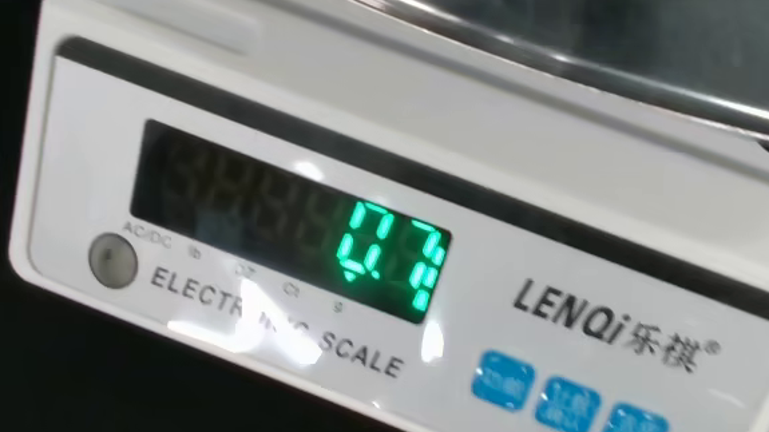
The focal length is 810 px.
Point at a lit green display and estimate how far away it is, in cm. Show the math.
Pixel: (389, 260)
Opposite edges: (137, 167), (437, 279)
Size in the image = √((437 − 137)² + (279 − 167)²) = 320 px
Real size ≈ 7.6 cm
Distance = focal length × real size / size in the image = 810 × 7.6 / 320 = 19.2 cm
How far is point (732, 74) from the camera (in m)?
0.164
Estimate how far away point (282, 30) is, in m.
0.184
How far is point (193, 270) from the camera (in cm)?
20.2
